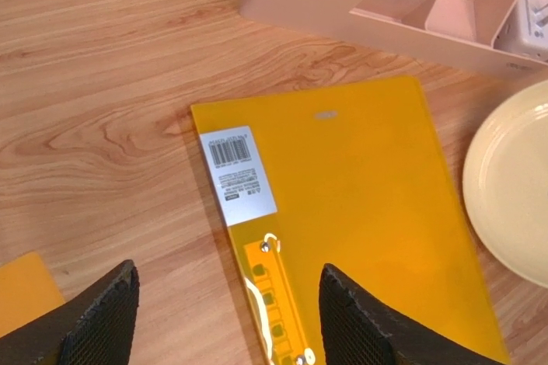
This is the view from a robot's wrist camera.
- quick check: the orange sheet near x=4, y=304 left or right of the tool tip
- Left.
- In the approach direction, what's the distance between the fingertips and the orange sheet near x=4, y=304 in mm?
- Approximately 76 mm.
